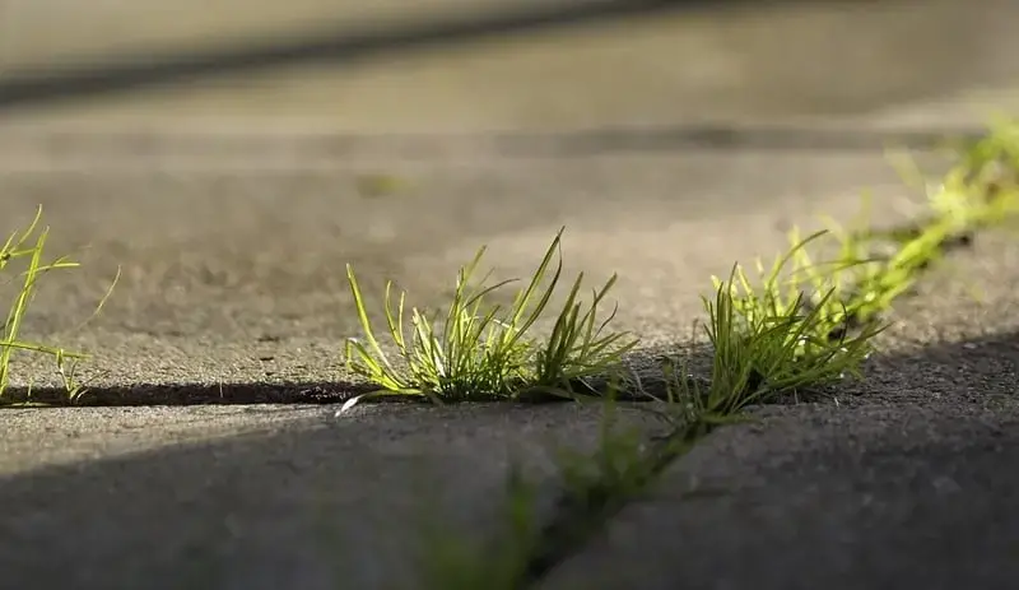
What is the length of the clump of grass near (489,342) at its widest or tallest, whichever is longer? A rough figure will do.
My estimate is 5 in.
